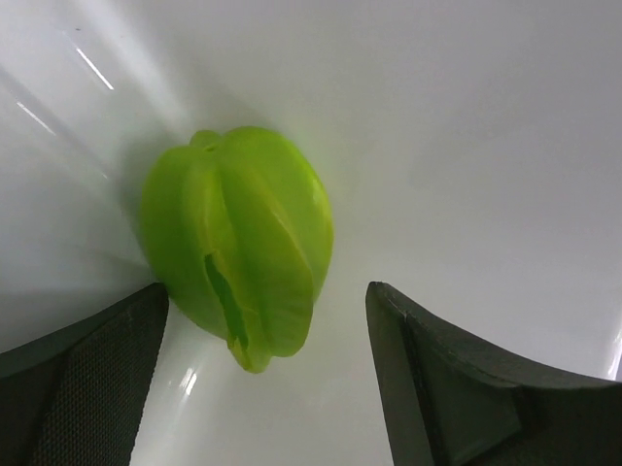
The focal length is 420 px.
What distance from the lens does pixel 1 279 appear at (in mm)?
99

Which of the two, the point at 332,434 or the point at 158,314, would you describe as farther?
the point at 332,434

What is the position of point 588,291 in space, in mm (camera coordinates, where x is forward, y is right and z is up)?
(140, 89, -19)

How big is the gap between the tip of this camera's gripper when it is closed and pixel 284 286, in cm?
3.1

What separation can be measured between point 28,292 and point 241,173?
6.5 cm

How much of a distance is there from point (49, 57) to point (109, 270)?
61 millimetres

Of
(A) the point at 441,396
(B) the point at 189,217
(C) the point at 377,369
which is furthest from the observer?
(C) the point at 377,369

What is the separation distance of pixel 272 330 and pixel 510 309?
85 mm

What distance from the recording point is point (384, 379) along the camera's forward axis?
12.5cm

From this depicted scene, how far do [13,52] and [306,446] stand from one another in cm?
15.7

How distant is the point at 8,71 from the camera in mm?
92

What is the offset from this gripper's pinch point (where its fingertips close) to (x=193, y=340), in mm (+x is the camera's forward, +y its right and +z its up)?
(18, -31, -23)

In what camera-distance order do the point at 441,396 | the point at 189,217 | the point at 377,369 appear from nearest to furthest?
the point at 441,396 → the point at 189,217 → the point at 377,369

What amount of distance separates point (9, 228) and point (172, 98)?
58mm

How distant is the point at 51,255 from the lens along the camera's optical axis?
109mm

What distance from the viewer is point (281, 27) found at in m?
0.112

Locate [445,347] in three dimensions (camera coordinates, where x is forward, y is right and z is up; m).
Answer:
(0.089, 0.028, -0.024)

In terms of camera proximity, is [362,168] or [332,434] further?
[332,434]

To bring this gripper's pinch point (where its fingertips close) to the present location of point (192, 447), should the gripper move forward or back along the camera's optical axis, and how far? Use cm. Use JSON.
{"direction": "forward", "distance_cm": 2.0}

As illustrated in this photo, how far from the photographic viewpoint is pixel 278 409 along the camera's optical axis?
6.71 inches

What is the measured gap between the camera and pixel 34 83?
0.097 meters

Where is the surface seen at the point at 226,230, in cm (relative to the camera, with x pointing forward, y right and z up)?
(10.8, -2.2, 0.1)

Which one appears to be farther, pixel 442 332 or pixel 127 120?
pixel 127 120

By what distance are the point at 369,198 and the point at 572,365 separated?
0.297 ft

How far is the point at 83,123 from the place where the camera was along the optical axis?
0.110 metres

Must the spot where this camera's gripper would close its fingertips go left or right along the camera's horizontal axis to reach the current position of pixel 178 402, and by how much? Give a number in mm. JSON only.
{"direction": "left", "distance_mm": 37}

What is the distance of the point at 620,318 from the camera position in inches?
5.56
